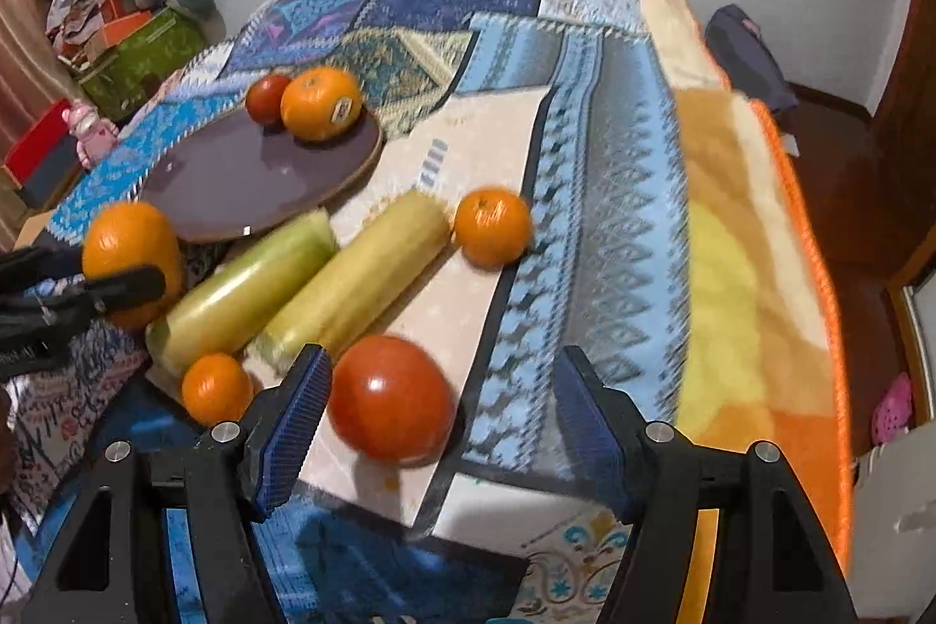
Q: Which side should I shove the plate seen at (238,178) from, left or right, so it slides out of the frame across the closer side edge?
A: right
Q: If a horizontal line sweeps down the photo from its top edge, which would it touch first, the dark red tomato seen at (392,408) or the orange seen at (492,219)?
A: the orange
